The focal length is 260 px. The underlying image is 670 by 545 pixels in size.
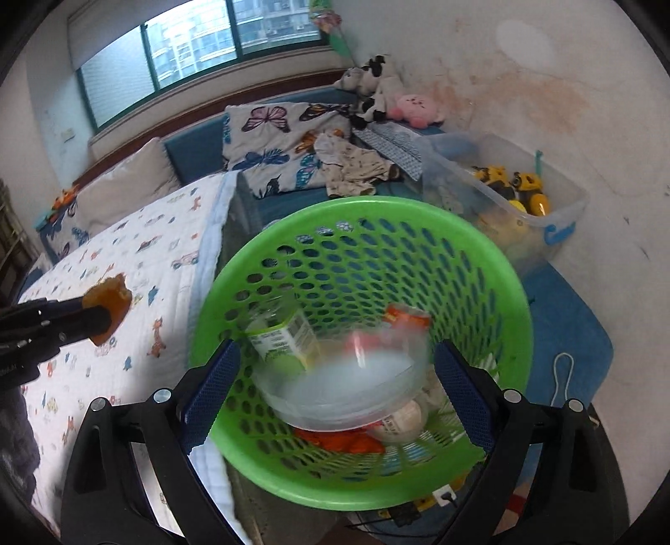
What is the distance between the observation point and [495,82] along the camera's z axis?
515 mm

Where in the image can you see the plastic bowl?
(344, 377)

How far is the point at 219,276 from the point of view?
0.24 meters

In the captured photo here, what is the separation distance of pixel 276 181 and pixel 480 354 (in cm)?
97.6

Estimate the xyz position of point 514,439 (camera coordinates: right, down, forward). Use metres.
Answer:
(0.047, 0.045, 0.045)

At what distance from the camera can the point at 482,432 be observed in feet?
0.20

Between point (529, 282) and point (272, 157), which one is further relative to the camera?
point (272, 157)

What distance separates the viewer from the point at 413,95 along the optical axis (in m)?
0.85

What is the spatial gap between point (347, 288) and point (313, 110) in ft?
3.28

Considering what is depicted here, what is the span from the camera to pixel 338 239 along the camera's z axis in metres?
0.29

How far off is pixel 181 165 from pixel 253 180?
1.440ft

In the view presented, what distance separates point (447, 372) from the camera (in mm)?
96

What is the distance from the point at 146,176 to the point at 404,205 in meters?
1.21

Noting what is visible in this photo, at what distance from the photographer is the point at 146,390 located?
0.597ft

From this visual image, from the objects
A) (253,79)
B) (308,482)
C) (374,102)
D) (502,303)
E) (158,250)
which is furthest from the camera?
(253,79)

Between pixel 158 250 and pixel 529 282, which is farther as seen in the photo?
pixel 529 282

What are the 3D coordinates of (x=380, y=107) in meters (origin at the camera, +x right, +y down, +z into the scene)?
(0.186, -0.692, 0.926)

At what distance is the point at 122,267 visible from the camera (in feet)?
1.08
